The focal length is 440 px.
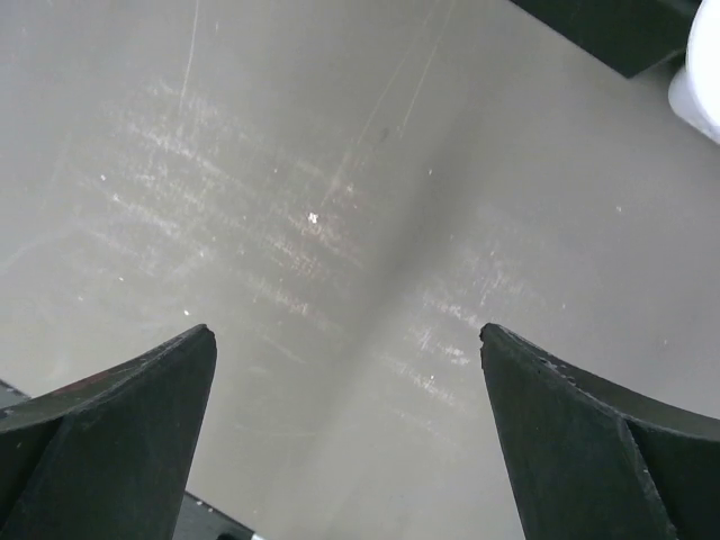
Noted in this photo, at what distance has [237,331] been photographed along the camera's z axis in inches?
12.50

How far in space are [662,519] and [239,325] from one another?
0.932 feet

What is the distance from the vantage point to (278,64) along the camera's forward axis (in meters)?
0.282

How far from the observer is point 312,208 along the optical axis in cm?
29.5

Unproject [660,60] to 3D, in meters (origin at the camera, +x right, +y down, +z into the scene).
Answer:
(0.149, -0.106, 0.215)

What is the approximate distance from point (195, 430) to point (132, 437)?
3.8 cm

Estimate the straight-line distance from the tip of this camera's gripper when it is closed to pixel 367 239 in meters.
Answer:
0.151

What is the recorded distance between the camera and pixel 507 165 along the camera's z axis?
27.3 centimetres

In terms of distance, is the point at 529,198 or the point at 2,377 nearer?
the point at 529,198

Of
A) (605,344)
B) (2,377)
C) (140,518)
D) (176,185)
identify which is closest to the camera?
(140,518)

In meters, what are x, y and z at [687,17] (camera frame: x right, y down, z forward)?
(0.137, -0.107, 0.182)

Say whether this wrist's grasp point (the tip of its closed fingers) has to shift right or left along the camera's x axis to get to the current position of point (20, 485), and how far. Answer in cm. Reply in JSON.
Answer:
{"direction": "left", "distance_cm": 4.4}

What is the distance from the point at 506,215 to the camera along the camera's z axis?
278 mm

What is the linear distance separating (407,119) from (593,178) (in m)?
0.119

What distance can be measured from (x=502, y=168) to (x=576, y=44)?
0.080 metres

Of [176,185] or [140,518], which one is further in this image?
[176,185]

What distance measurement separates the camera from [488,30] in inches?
10.30

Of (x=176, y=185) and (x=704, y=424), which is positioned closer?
(x=704, y=424)

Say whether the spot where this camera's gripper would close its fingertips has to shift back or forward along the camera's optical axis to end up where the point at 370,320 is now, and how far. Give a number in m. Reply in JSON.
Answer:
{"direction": "forward", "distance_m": 0.153}

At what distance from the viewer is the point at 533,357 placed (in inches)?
4.45

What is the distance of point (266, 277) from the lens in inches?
12.11

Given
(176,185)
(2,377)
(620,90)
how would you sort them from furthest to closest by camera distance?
1. (2,377)
2. (176,185)
3. (620,90)

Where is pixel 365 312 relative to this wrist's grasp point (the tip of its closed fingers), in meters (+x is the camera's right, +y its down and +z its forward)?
(0.007, 0.006, 0.153)

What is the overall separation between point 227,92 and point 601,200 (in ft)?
0.814

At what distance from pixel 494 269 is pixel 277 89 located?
0.183 meters

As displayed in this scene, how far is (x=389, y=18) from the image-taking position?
0.268m

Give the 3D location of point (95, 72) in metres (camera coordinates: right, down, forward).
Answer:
(-0.182, -0.138, 0.299)
